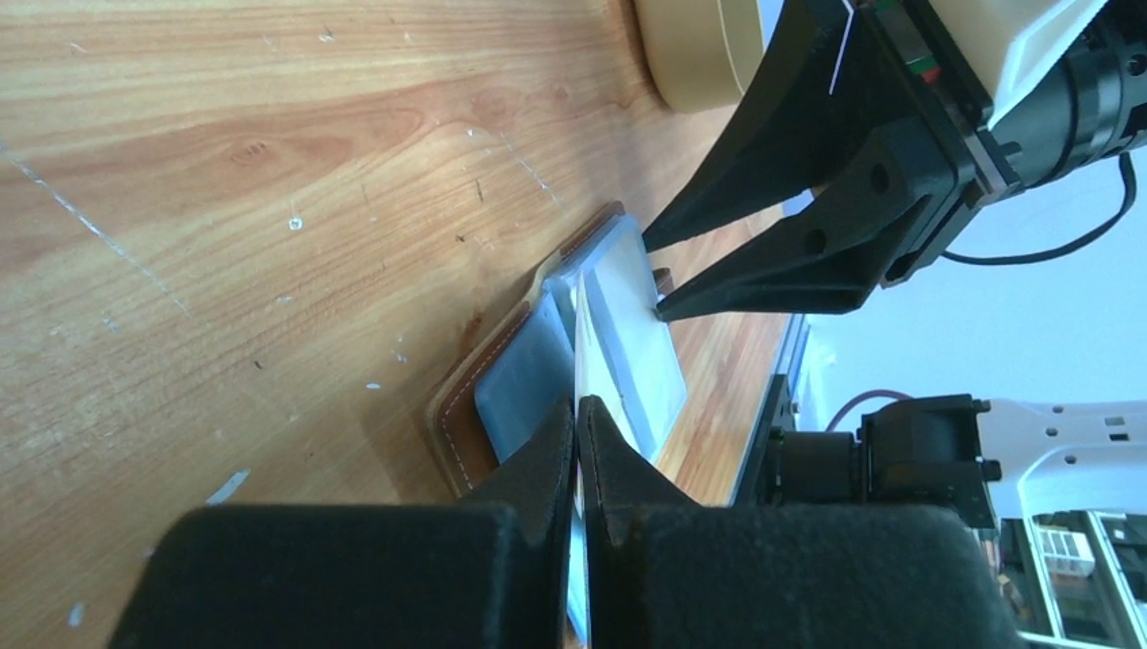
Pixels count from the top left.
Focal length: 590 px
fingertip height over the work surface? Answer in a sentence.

The tips are 1.4in up.

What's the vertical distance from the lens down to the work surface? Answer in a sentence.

The camera is at 4.4in.

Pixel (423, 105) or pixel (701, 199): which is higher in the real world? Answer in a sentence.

It's pixel (701, 199).

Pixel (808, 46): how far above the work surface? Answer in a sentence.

Its height is 3.6in.

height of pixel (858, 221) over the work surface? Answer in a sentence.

Its height is 3.9in.

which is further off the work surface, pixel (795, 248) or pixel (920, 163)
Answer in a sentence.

Pixel (920, 163) is higher.

